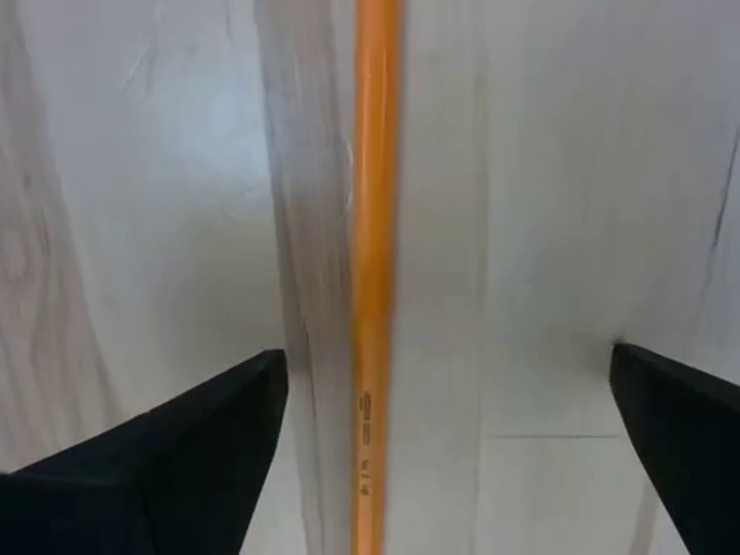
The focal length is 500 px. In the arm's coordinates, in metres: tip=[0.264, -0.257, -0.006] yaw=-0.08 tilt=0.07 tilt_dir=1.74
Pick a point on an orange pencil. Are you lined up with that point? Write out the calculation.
Orange pencil: at (381, 39)
Going straight down, the gripper lands at: (447, 369)
Gap right in the picture ≈ -0.013 m
Gap up in the picture ≈ 0.066 m
Picture right, in the arm's axes = (cos(yaw), sin(yaw)) = (cos(-0.08), sin(-0.08)) = (0.997, -0.080)
Picture up, in the arm's axes = (-sin(yaw), cos(yaw)) = (0.080, 0.997)
Move = gap right × picture right + gap up × picture up = -0.013 × (0.997, -0.080) + 0.066 × (0.080, 0.997) = (-0.008, 0.067) m
Target = tip + move = (0.264, -0.257) + (-0.008, 0.067) = (0.256, -0.190) m
Distance to move = √((-0.008)² + 0.067²) = 0.067 m
Lined up (within 0.02 m)? 0.067 ≥ 0.02, so no
